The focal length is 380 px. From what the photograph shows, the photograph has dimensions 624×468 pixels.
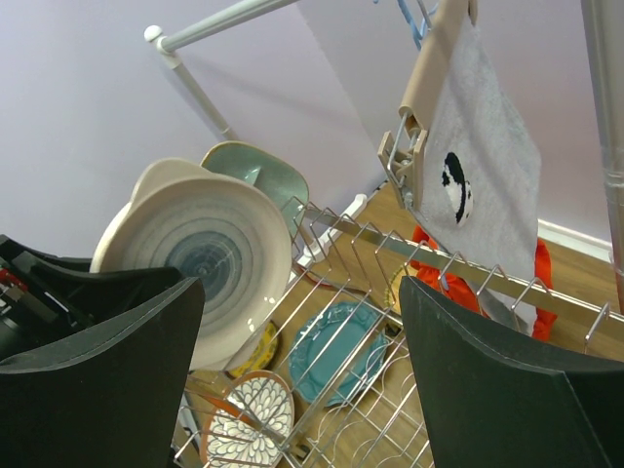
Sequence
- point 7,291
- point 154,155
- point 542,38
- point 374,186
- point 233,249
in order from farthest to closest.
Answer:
point 374,186 > point 154,155 > point 542,38 > point 233,249 > point 7,291

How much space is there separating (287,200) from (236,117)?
1.455ft

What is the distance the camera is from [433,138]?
0.924 ft

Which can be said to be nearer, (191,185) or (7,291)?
(7,291)

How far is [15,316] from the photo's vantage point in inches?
9.08

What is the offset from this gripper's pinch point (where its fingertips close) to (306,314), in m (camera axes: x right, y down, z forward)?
(-0.011, 0.151, 0.685)

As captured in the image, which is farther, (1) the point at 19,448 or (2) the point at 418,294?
(2) the point at 418,294

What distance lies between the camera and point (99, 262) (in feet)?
0.908

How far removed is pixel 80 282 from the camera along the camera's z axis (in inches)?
10.13

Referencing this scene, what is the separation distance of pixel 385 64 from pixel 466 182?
0.488 m

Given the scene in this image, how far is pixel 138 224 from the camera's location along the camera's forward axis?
0.953 feet

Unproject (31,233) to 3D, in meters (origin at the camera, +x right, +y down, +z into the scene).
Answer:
(-0.491, -0.005, 0.657)

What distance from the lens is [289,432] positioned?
2.121 ft

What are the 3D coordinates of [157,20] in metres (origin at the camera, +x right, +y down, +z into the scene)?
(-0.269, -0.369, 0.649)

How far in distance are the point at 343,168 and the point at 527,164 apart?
55.7 centimetres

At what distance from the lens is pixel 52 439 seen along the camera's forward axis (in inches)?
2.58

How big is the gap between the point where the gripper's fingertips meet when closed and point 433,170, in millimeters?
178

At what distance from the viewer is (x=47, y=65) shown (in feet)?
1.940

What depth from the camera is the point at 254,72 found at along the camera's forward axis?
2.522 ft

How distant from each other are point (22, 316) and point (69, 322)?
1.03 inches

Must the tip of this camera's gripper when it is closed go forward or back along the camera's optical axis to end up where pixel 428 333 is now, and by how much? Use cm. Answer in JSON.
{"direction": "back", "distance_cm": 3.7}

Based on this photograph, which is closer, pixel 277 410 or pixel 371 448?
pixel 371 448

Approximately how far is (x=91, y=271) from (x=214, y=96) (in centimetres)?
55.3

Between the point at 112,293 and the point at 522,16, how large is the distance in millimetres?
546

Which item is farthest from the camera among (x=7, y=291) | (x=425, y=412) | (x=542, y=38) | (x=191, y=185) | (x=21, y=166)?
(x=21, y=166)

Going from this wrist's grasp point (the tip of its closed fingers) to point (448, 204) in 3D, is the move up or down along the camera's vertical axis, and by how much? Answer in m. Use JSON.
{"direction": "up", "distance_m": 0.045}

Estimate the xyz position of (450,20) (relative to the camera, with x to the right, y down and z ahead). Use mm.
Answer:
(112, -176, 311)
